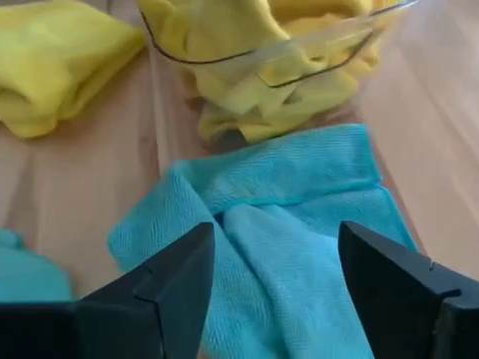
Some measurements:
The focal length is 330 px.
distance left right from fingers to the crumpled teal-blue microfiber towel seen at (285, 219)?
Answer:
11 mm right
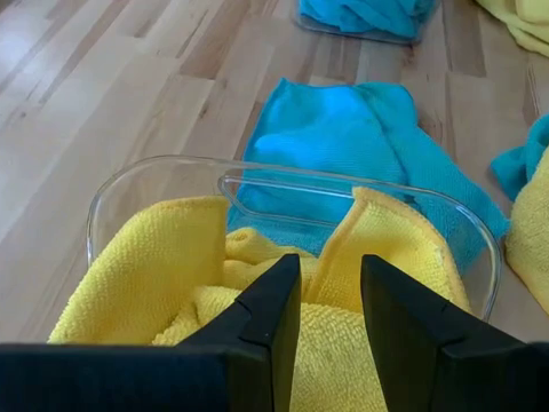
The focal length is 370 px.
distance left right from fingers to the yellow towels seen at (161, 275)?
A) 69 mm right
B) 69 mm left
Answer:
B
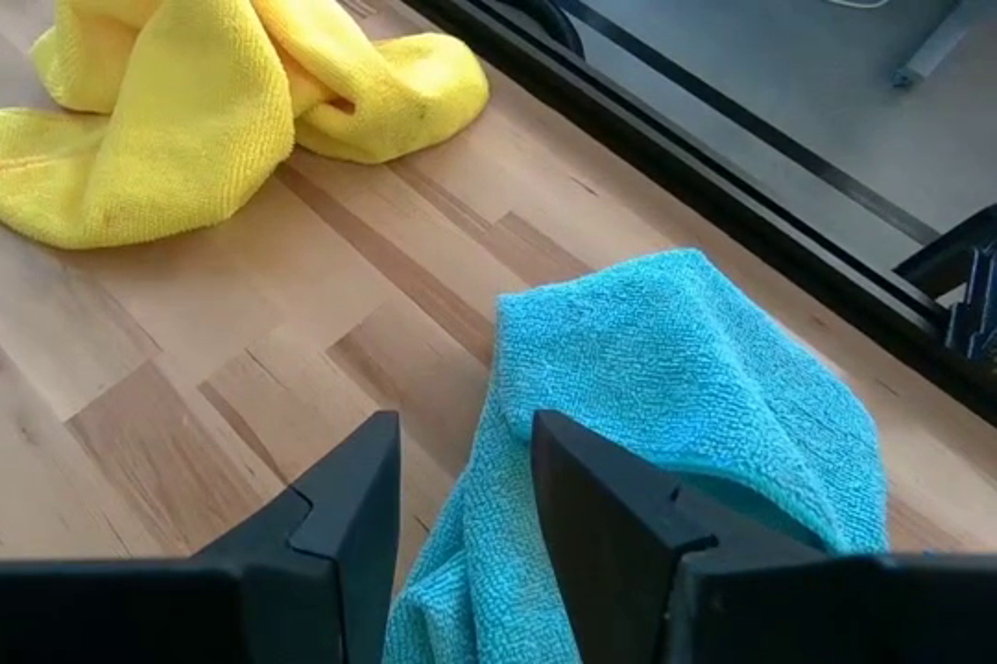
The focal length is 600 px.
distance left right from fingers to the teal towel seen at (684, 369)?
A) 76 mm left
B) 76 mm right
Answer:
B
